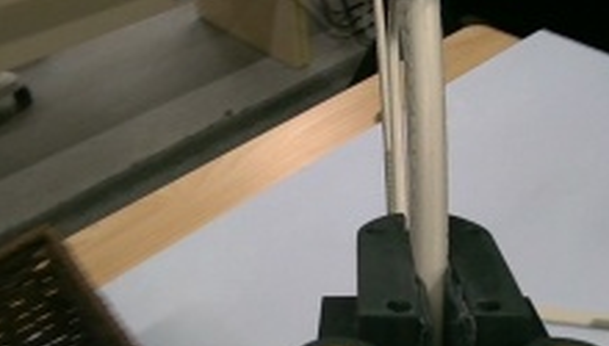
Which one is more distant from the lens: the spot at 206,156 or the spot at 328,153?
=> spot at 206,156
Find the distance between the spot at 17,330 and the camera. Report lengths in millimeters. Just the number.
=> 367
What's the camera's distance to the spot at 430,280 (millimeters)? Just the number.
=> 87
